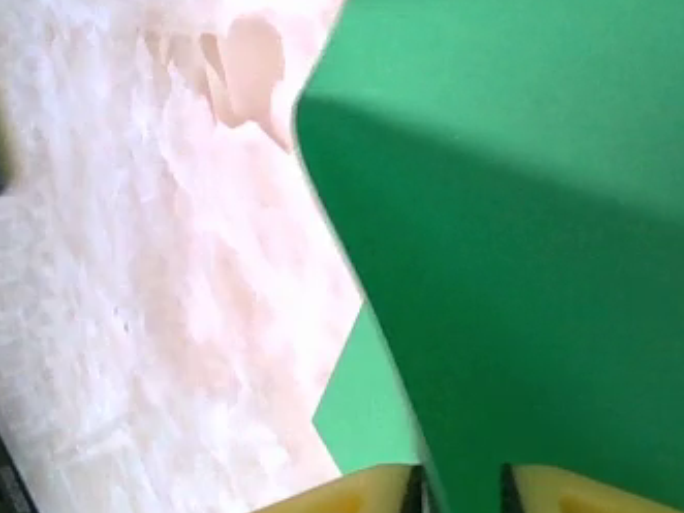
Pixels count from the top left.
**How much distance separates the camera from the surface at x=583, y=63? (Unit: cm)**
10.2 cm

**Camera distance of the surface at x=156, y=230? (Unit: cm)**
24.6 cm

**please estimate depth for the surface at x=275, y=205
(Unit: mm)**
181 mm

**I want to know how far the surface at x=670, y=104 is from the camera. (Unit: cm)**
9.2 cm

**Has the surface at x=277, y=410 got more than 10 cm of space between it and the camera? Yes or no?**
yes

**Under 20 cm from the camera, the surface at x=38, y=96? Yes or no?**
no

